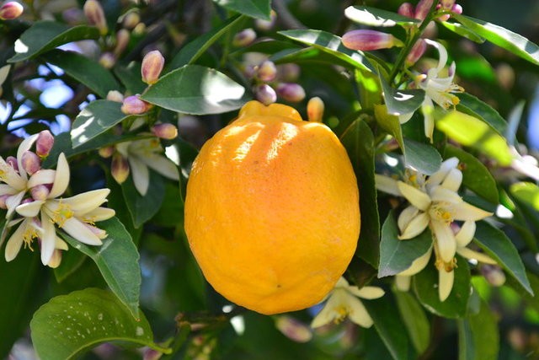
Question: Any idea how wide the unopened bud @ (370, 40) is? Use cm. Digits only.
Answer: 0.9

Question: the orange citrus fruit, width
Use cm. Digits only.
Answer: 6.8

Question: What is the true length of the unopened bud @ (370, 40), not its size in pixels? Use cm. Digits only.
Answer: 2.6

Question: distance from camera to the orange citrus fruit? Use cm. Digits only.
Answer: 50.8

